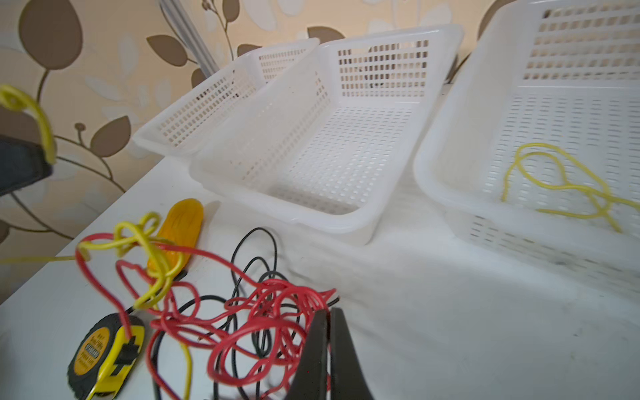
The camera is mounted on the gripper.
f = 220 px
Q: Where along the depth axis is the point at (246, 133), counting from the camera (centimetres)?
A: ~33.9 cm
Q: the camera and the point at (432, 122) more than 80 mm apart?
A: yes
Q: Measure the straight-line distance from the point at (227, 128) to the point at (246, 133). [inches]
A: ~1.1 in
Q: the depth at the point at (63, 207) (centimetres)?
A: ~49.9 cm
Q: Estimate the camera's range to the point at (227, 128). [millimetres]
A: ~319 mm
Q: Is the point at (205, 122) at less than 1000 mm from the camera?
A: yes
